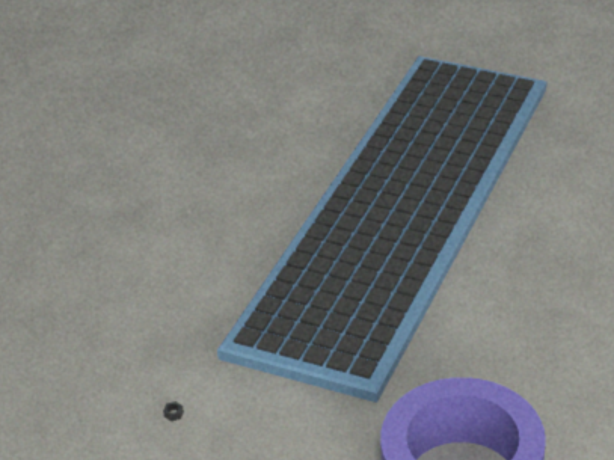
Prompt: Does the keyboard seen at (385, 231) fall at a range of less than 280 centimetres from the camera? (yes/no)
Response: yes

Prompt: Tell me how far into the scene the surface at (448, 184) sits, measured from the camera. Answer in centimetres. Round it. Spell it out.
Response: one hundred twenty-two centimetres

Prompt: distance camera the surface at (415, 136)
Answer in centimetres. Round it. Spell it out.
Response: one hundred twenty-eight centimetres

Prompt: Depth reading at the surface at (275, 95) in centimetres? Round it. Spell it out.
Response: one hundred thirty-seven centimetres

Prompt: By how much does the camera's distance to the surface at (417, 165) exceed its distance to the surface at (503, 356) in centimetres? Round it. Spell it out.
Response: sixteen centimetres

